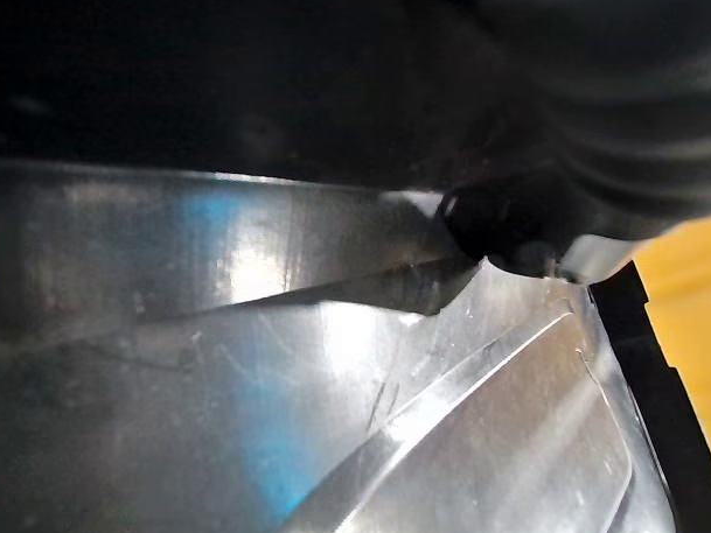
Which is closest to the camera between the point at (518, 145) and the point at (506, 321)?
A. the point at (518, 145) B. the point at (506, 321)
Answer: A
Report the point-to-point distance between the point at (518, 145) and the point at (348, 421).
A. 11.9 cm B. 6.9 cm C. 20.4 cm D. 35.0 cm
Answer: B
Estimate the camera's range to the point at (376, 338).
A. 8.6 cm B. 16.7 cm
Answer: A
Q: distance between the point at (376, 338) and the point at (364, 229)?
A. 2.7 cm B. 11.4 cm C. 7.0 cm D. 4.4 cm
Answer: A
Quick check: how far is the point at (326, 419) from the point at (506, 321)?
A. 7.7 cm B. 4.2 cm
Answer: A
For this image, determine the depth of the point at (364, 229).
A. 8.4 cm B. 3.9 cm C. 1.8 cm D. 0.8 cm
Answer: A
